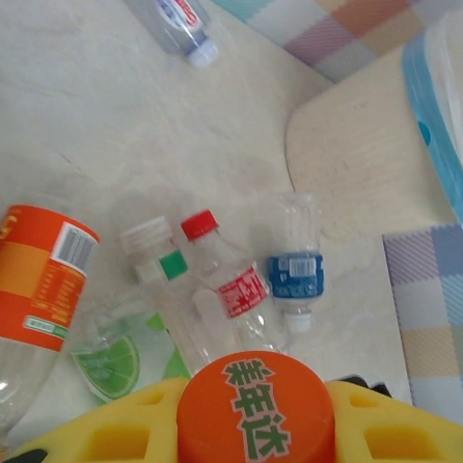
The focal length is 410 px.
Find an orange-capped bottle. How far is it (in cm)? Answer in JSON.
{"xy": [254, 412], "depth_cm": 7.3}
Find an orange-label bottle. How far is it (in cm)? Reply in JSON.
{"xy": [24, 295], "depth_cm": 22.1}
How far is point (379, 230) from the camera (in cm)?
54.8
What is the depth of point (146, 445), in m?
0.06
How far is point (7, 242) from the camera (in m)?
0.23
